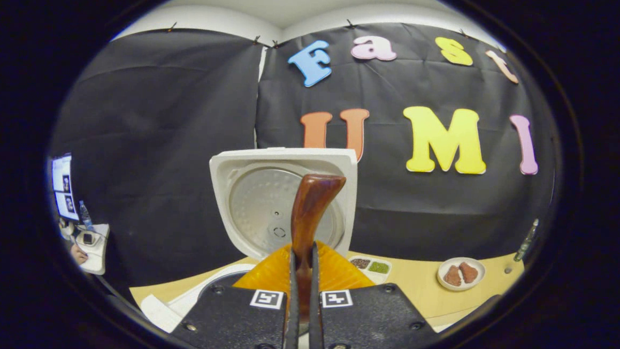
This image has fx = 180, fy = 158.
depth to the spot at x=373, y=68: 656 millimetres
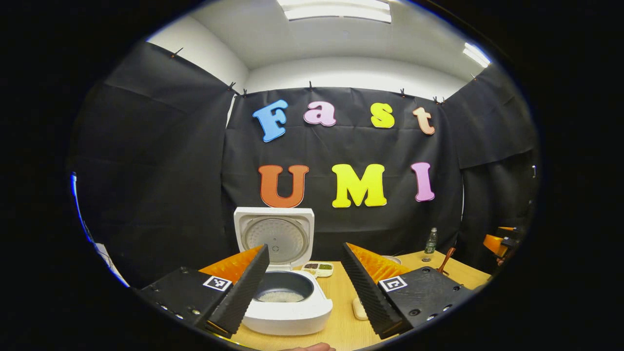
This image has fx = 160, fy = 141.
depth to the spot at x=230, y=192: 856 millimetres
